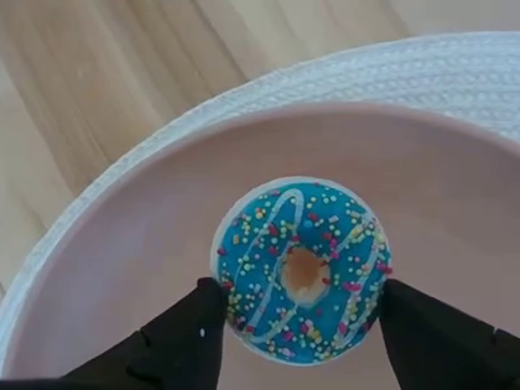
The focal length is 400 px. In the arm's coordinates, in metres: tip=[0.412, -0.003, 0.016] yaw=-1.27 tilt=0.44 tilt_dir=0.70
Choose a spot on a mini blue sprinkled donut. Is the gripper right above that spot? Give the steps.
Mini blue sprinkled donut: at (300, 271)
Where the gripper would land: (298, 295)
Gap right in the image ≈ 0.001 m
Gap up in the image ≈ 0.007 m
Image right, in the arm's axes = (cos(yaw), sin(yaw)) = (cos(-1.27), sin(-1.27)) = (0.296, -0.955)
Image up, in the arm's axes = (-sin(yaw), cos(yaw)) = (0.955, 0.296)
Move = gap right × image right + gap up × image up = 0.001 × (0.296, -0.955) + 0.007 × (0.955, 0.296) = (0.007, 0.001) m
Target = tip + move = (0.412, -0.003) + (0.007, 0.001) = (0.419, -0.002) m
Length of the move = √(0.007² + 0.001²) = 0.007 m
Lined up (within 0.02 m)? 0.007 < 0.02, so yes
